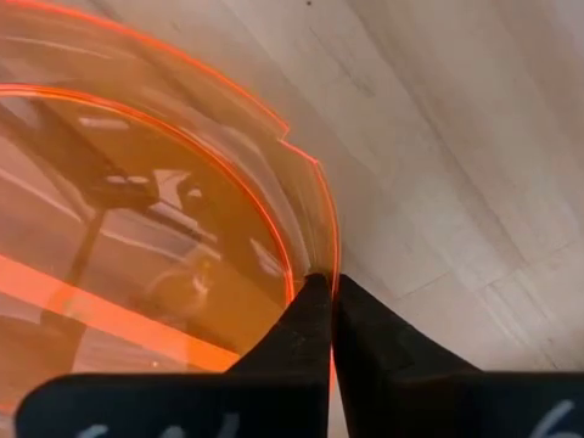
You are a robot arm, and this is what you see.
(1) So how far away from us is the spot at pixel (101, 217) in this picture (centimetres)?
Solution: Approximately 10.9 centimeters
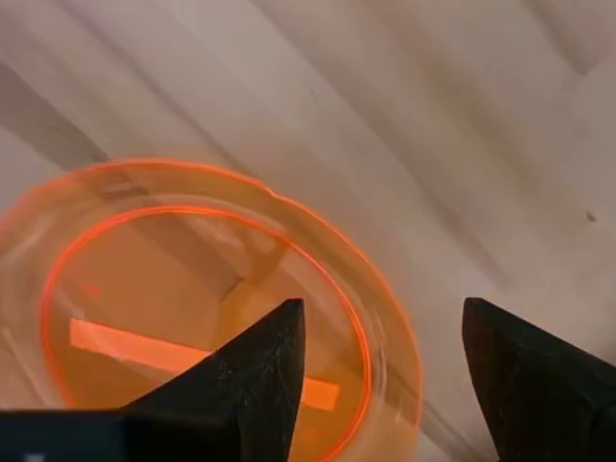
(2) So how far away from us is the spot at pixel (475, 6) in this picture (centimetres)?
Solution: Approximately 11.5 centimeters
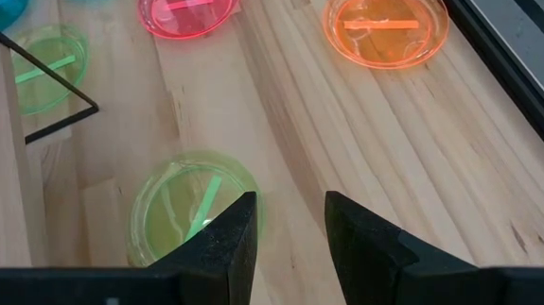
(3) So how far away from us is the spot at pixel (52, 127) in this picture (centimetres)?
Solution: Approximately 40.7 centimeters
